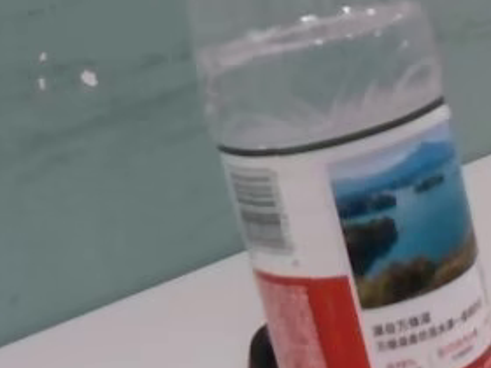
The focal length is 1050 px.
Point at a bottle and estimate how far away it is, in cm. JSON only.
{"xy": [320, 72], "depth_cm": 26.5}
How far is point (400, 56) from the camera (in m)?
0.268
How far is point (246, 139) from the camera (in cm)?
28.1
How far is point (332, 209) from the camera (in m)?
0.273
